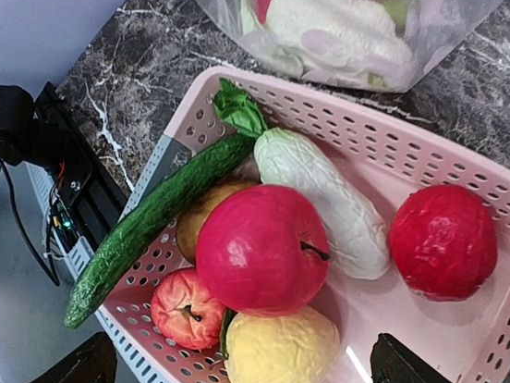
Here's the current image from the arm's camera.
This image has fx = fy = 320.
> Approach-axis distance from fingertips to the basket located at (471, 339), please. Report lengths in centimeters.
About 5.0 cm, forward only.
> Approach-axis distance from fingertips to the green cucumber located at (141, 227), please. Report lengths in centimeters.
About 11.2 cm, forward only.
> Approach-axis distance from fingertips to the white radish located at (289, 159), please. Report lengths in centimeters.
About 13.7 cm, forward only.
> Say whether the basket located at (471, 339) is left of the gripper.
No
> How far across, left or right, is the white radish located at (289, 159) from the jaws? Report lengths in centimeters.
3.0 cm to the right, approximately.
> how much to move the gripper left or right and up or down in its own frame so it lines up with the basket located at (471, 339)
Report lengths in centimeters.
Go 16.8 cm to the right and 8.5 cm down.
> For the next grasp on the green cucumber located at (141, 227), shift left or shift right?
Left for the green cucumber located at (141, 227).
